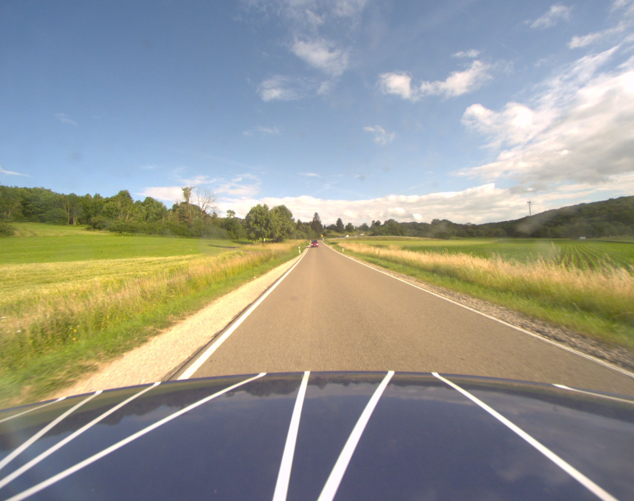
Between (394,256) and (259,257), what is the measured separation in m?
10.5

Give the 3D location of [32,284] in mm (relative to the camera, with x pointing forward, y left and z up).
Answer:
(13560, 16269, -1919)

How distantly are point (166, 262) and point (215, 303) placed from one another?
1898 centimetres

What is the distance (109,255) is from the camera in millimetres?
33077

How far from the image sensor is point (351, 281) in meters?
10.8

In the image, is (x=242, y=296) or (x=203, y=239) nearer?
(x=242, y=296)

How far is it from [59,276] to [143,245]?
3550 cm

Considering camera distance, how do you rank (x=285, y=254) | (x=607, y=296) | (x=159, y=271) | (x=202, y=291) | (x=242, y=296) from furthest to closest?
(x=285, y=254)
(x=159, y=271)
(x=202, y=291)
(x=242, y=296)
(x=607, y=296)

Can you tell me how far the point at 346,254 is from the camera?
1249 inches

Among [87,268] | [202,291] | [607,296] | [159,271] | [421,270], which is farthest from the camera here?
[87,268]

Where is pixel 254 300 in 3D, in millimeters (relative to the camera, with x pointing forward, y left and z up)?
(8034, 2046, -1623)

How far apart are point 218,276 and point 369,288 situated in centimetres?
808

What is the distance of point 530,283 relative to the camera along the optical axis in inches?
298

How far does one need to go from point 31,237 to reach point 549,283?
81255 millimetres

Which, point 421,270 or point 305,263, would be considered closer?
point 421,270

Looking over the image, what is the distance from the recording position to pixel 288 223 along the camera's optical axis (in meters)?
76.8

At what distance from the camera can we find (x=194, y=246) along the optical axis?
53.4 m

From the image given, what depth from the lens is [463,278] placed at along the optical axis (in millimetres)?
9949

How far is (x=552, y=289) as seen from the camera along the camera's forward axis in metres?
6.64

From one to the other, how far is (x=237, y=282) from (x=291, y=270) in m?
4.90

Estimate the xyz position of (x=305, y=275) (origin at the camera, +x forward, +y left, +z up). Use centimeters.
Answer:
(1340, 67, -133)

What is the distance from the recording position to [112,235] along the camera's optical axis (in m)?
65.3

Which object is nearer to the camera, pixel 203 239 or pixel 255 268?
pixel 255 268
